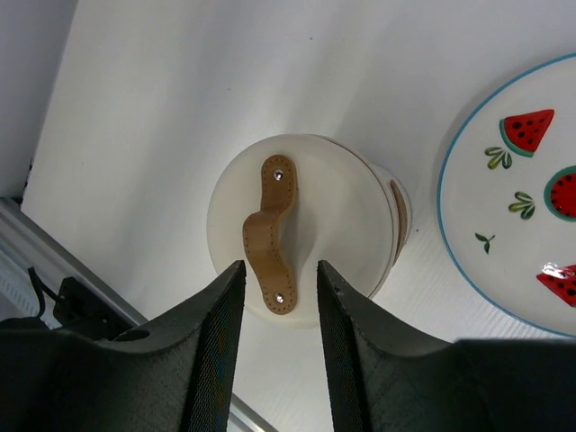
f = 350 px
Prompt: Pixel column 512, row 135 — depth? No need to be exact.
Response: 0.27 meters

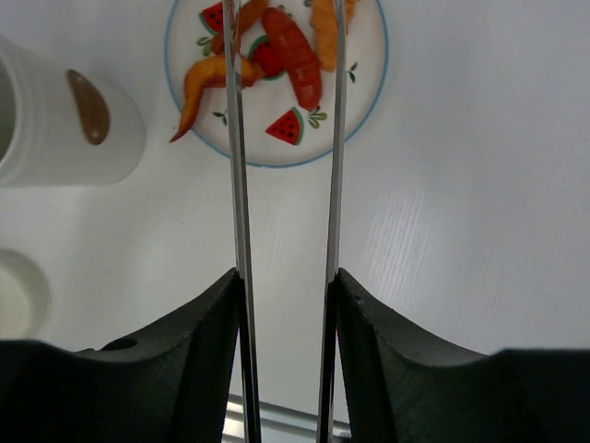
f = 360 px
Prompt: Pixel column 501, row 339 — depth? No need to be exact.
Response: 0.36 meters

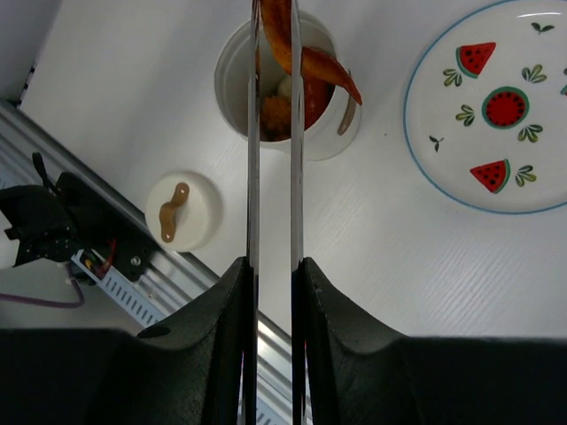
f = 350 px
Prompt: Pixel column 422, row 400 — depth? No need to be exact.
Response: 0.03 meters

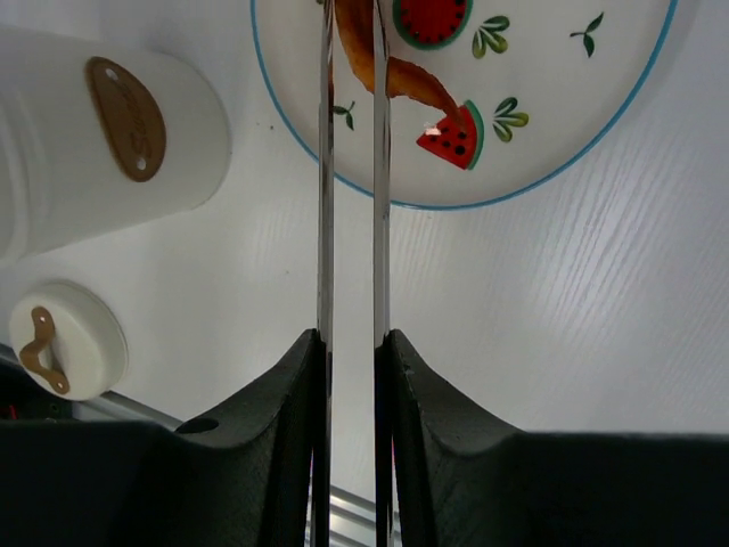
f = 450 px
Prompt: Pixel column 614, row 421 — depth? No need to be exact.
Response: 0.28 meters

